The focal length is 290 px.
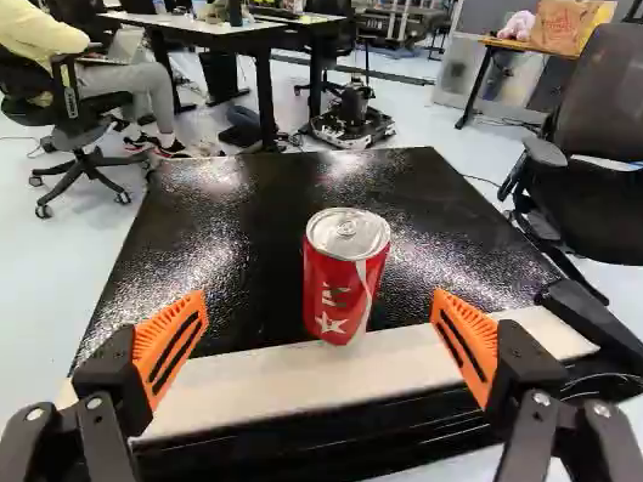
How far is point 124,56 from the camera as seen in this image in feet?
4.819

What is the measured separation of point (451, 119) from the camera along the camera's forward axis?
290.4 centimetres

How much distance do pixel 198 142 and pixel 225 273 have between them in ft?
7.568

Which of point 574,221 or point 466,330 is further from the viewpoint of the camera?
point 574,221

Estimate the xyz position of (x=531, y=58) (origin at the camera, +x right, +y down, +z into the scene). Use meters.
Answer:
(1.913, -1.661, 2.569)

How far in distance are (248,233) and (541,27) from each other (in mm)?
2863

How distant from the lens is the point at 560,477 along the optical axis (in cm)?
81.4

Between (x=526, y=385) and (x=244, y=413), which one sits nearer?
(x=526, y=385)

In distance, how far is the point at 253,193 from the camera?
0.386m

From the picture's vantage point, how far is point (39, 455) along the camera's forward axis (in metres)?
0.091

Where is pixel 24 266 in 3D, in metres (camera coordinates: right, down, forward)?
(-1.348, 0.116, 1.282)

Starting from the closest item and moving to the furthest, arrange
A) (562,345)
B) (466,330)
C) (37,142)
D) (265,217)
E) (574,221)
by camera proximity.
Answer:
(466,330) → (562,345) → (265,217) → (574,221) → (37,142)

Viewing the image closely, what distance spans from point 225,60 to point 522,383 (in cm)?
350.1

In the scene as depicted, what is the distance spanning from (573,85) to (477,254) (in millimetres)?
1173

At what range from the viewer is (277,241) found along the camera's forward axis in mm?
324

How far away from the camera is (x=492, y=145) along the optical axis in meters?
2.477

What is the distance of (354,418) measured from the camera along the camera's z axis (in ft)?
0.673

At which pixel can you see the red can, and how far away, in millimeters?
(344, 277), 181 millimeters
